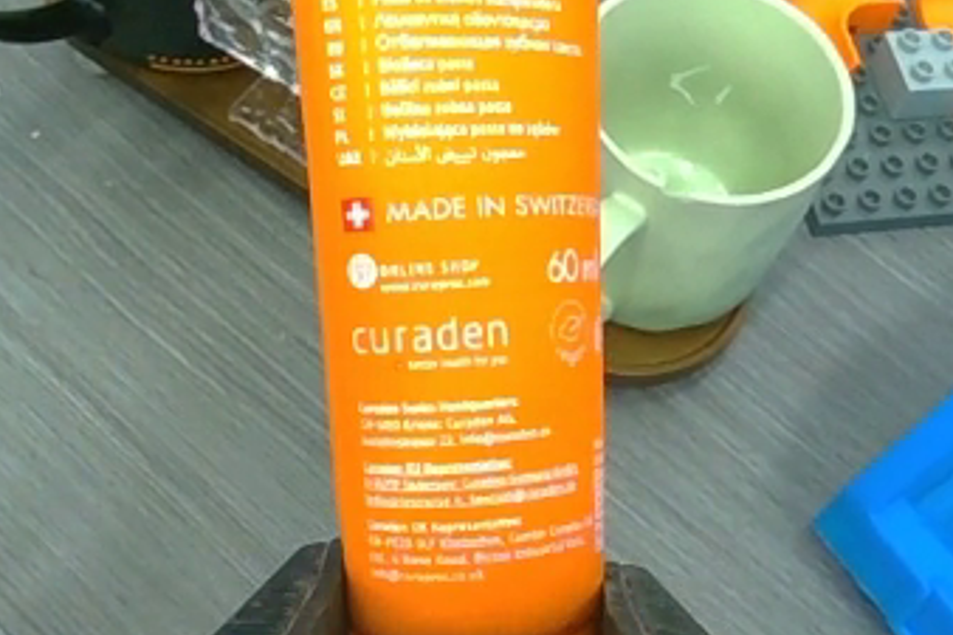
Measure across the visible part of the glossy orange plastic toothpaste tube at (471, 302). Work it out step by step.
Real size ~ 3.0 cm
Opposite edges: (319, 303), (601, 302)
Size in the image = sqrt((601 - 319)**2 + (303 - 302)**2) = 282 px
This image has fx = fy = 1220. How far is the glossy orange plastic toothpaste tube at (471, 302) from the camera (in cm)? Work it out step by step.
Distance from the camera = focal length * real size / size in the image = 1220 * 3.0 / 282 = 13.0 cm
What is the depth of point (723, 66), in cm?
40.4
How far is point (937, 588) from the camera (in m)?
0.376
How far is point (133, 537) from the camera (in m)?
0.401
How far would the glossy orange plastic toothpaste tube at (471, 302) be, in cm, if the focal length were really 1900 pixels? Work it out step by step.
Distance from the camera = focal length * real size / size in the image = 1900 * 3.0 / 282 = 20.2 cm
